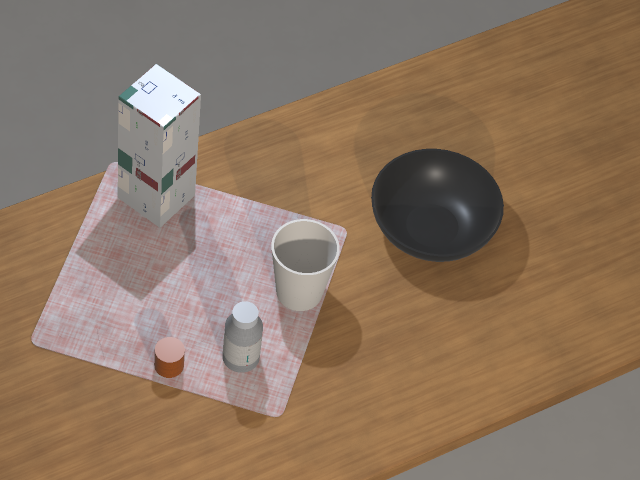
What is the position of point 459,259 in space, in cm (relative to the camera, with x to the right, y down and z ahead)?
(17.4, 2.4, 259.5)

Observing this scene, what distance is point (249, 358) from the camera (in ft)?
8.03

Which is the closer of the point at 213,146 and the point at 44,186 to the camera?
the point at 213,146

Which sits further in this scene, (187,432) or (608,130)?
(608,130)

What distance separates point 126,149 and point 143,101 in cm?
9.3

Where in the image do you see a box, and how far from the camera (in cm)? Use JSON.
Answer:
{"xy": [158, 144], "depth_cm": 245.0}

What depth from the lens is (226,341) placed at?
7.992 ft

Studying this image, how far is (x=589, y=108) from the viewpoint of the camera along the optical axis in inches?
108.39

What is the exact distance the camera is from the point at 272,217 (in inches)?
102.58

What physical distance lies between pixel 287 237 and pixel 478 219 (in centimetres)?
26.5

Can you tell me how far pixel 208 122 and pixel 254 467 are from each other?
1431 millimetres

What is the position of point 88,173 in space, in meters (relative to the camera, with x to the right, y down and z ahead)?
(-0.407, -0.117, 3.659)

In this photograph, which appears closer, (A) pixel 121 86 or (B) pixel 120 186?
(B) pixel 120 186

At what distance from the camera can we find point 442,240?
260.4 cm

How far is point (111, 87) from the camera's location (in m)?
3.77

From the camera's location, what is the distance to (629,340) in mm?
2547

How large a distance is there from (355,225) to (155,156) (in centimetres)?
28.8

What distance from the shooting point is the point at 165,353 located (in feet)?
8.00

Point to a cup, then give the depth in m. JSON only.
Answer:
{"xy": [303, 262], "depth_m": 2.542}
